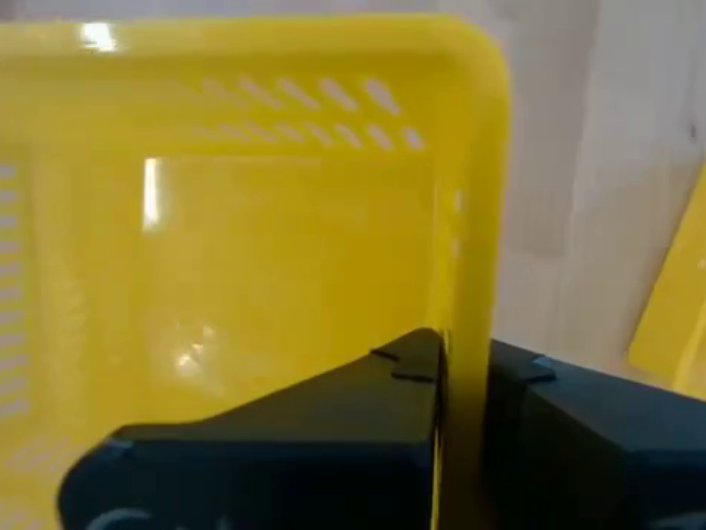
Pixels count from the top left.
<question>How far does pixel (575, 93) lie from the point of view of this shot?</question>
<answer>Somewhere near 9.4 inches.</answer>
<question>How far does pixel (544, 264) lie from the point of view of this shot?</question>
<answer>Somewhere near 9.1 inches.</answer>
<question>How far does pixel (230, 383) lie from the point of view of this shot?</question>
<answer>Somewhere near 7.5 inches.</answer>
